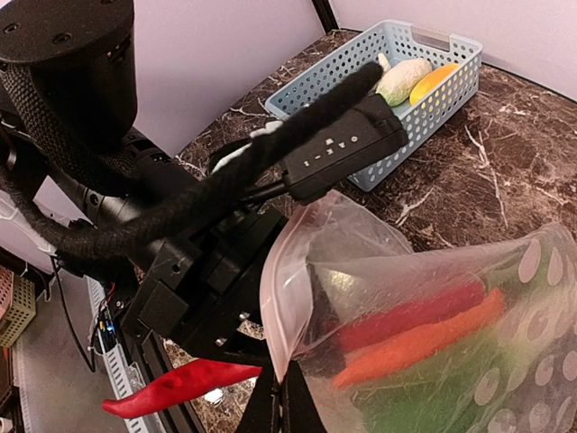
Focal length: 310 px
For my depth test, please say which of the white vegetable at (403, 79) and pixel (249, 216) is the farther object.

The white vegetable at (403, 79).

Determine the distance from the white vegetable at (403, 79) to the light-blue lattice basket at (339, 68). Round it.

~12 cm.

For this image, is the light-blue lattice basket at (339, 68) less than 30 cm away from the camera? Answer yes or no.

No.

How far away does pixel (22, 311) sit from the point where this was shot? Round it.

~56 cm.

Distance from camera to pixel (179, 50): does it exceed 100 cm? Answer yes or no.

No.

Give me the depth of pixel (87, 372). Round it.

~43 cm.

Please tell me the depth of pixel (214, 232) as seen from the camera. Round it.

~12 cm.

I want the one farther from the camera, pixel (339, 153) or pixel (13, 247).

Pixel (13, 247).

